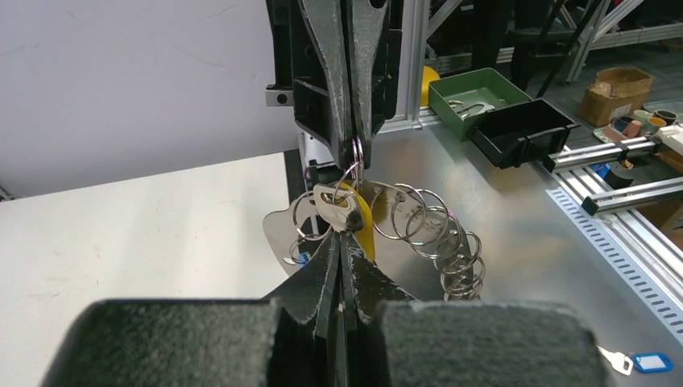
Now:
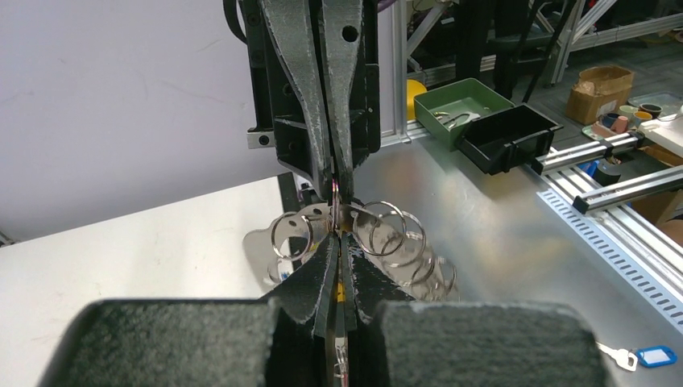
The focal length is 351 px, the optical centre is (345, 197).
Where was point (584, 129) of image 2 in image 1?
[595, 131]
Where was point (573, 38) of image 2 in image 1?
[595, 36]
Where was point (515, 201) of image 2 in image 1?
[524, 196]
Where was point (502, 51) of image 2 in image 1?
[521, 43]
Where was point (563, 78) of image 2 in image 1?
[579, 77]
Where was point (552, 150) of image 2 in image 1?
[565, 148]
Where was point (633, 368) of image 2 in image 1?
[628, 372]
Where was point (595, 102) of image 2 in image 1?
[610, 104]
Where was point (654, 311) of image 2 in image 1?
[654, 318]
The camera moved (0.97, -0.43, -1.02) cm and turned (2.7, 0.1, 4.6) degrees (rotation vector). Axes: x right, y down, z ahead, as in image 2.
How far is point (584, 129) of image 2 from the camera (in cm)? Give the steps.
Match in image 1: (595, 131)
Lens distortion: small
With the camera's turn undone = (595, 131) rotated by (-2.7, -0.1, -4.6) degrees = (586, 129)
Shift in x = 586 - 584 = 2 px, too small to triangulate
Depth by eye ~ 222.3 cm
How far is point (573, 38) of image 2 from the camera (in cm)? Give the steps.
Match in image 1: (595, 36)
Lens distortion: small
With the camera's turn undone = (595, 36) rotated by (-2.7, -0.1, -4.6) degrees = (576, 37)
Shift in x = 576 - 573 = 3 px, too small to triangulate
Depth by eye ~ 245.4 cm
